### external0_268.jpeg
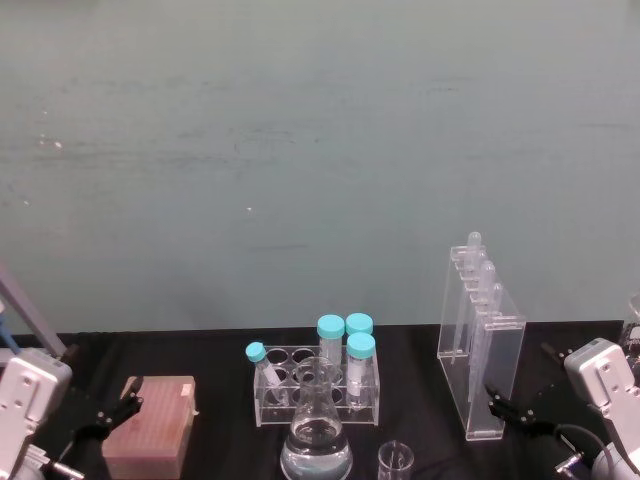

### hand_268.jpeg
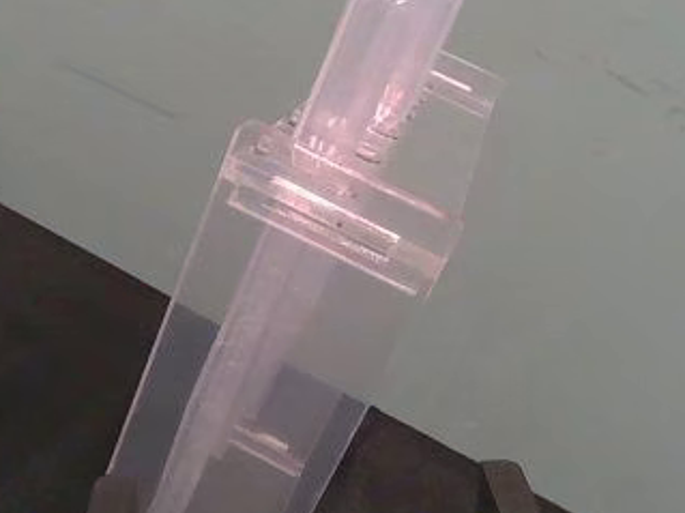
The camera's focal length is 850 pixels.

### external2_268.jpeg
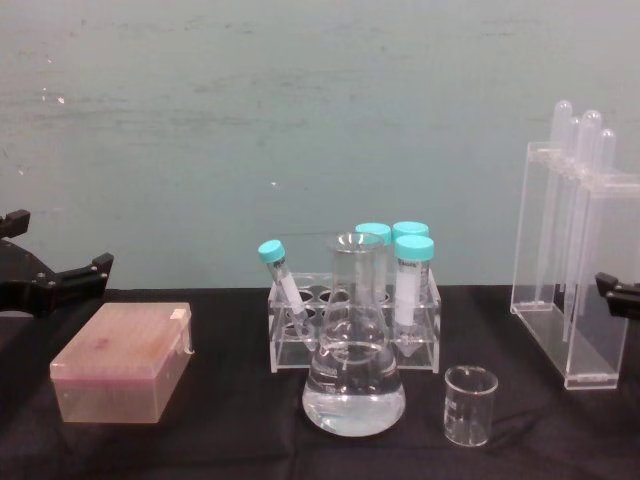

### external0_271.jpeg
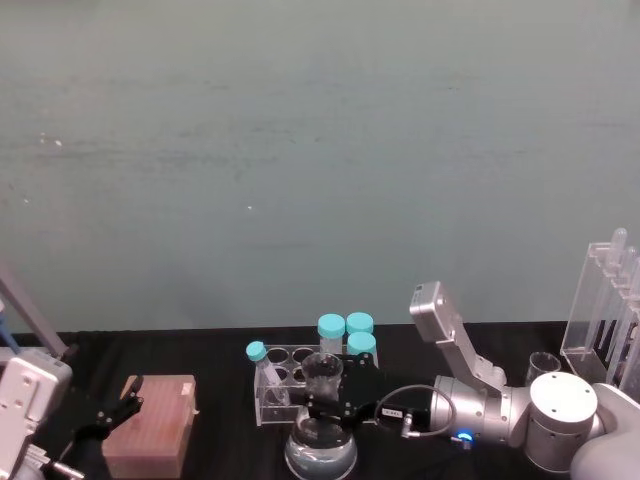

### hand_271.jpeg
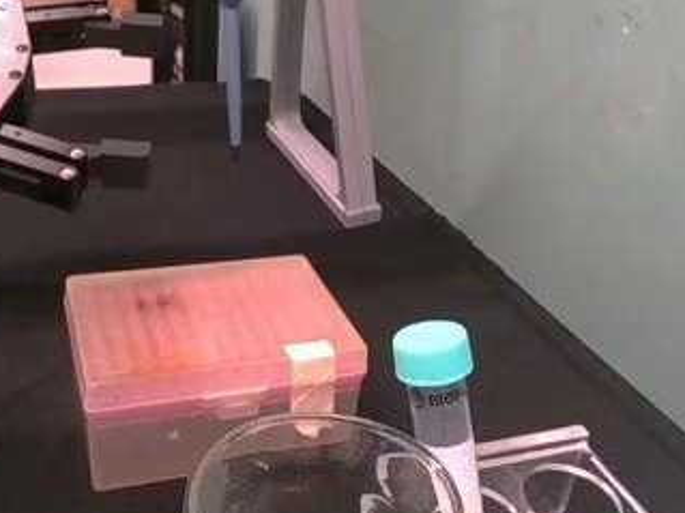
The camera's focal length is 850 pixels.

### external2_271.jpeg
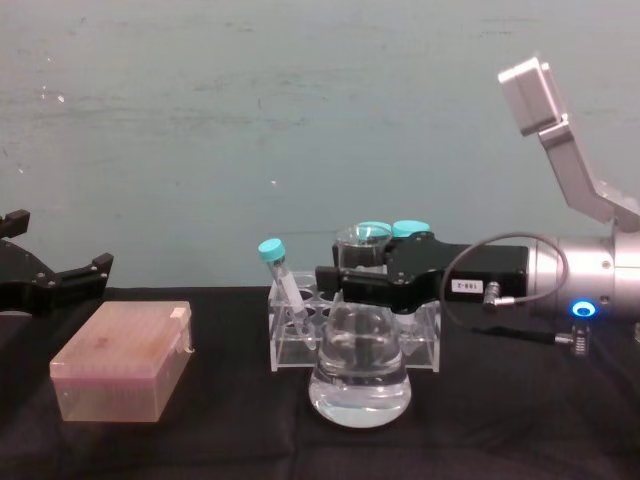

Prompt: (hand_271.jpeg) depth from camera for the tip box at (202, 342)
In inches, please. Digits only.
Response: 13.9

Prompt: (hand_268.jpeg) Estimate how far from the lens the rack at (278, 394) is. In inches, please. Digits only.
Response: 6.9

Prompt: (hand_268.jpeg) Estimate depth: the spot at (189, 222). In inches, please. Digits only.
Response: 29.0

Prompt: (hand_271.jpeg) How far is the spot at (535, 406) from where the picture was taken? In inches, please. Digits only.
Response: 16.7

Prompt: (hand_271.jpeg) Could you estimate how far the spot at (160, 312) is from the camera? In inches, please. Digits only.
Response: 14.4

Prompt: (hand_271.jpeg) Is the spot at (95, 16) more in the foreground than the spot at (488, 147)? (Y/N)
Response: Y

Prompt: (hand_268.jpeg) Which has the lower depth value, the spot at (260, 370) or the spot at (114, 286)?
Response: spot at (260, 370)

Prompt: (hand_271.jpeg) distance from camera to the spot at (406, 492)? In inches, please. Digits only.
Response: 6.0

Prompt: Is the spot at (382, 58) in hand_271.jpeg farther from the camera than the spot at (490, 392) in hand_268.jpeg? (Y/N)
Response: Y

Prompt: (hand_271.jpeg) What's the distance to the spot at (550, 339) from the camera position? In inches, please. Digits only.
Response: 18.8

